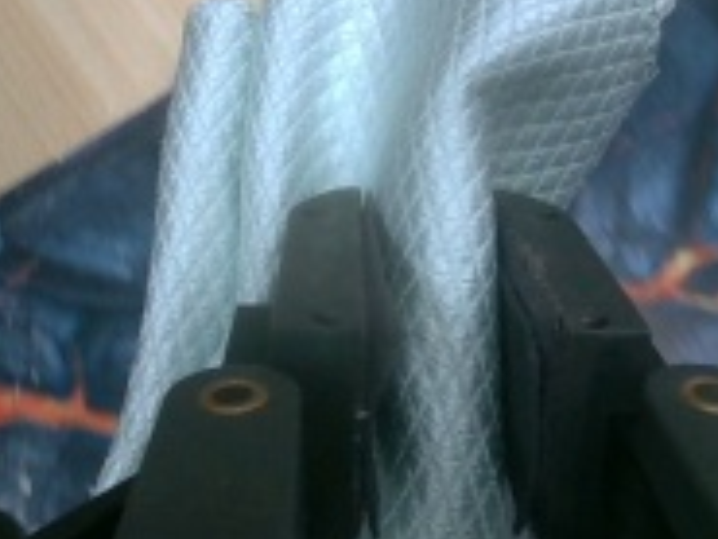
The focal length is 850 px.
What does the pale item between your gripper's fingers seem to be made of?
Woven fabric
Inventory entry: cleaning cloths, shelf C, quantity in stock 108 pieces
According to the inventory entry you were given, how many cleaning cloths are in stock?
108 pieces
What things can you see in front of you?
I can see a pale, folded cloth between my black gripper fingers, a dark blue surface with orange streaks, and a patch of light wood.
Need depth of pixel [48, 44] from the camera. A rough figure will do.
About 14 cm.
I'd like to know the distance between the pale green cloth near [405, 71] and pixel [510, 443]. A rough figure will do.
About 4 cm.
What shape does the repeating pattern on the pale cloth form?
Diamonds
